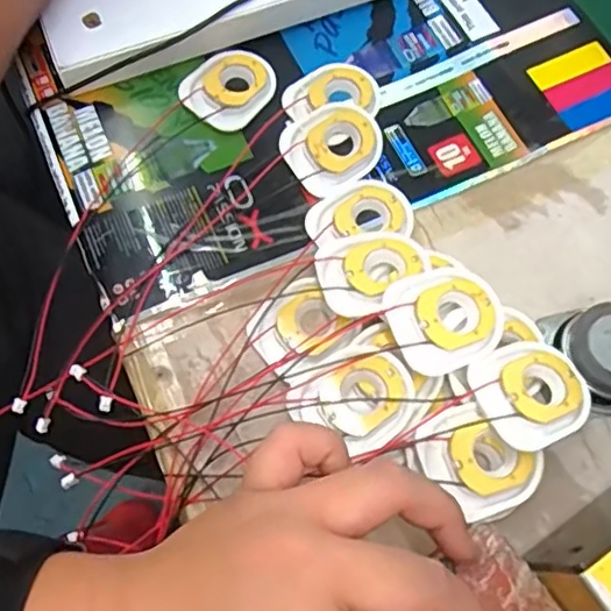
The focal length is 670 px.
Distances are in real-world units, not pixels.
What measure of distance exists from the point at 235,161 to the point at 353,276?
0.103 meters

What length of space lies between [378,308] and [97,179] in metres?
0.180

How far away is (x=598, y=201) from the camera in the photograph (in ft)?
1.284

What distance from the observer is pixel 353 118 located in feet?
1.288

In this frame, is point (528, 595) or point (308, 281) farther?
point (308, 281)

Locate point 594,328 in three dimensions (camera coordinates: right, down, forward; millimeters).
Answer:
(141, 11, 339)

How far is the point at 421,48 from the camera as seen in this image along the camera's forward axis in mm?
429

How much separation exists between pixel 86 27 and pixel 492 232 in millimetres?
273

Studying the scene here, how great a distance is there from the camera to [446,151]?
404mm

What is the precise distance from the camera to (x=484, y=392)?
1.075 ft

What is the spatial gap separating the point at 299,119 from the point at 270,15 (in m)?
0.075

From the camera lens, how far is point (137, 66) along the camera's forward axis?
39.9 cm

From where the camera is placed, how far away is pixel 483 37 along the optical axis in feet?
1.404

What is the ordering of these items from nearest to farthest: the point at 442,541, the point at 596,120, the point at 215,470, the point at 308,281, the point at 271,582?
the point at 271,582 → the point at 442,541 → the point at 215,470 → the point at 308,281 → the point at 596,120

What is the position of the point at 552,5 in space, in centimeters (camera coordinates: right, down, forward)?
(16.2, -19.7, 43.4)

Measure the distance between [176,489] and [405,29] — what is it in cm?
31.6

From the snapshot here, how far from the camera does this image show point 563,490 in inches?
13.40

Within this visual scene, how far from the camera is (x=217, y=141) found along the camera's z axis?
1.306 ft

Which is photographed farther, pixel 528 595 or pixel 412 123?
pixel 412 123

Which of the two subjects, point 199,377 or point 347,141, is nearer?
point 199,377

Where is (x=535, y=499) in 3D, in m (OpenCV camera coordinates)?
(0.110, 0.092, 0.338)

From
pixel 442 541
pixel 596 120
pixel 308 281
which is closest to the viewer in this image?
pixel 442 541

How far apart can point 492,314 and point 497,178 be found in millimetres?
102
